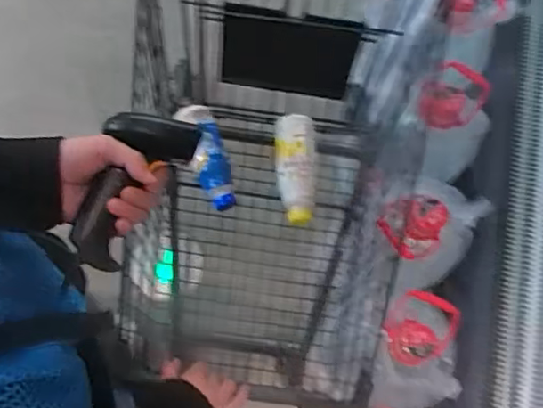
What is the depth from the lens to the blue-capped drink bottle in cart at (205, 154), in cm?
107.6
